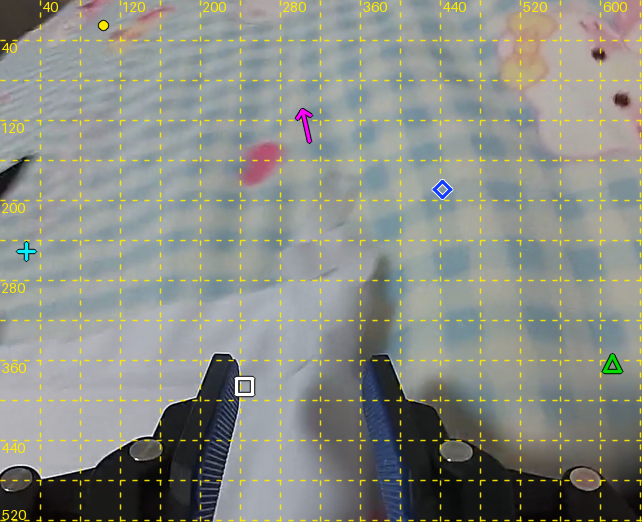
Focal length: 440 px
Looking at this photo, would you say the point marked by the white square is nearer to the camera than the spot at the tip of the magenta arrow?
yep

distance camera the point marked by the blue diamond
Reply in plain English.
19.7 centimetres from the camera.

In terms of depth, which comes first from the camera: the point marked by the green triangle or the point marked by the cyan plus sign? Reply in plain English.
The point marked by the green triangle is closer.

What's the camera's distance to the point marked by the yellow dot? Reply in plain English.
The camera is 62.8 centimetres from the point marked by the yellow dot.

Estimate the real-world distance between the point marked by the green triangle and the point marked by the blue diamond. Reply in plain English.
Close to 10.7 centimetres.

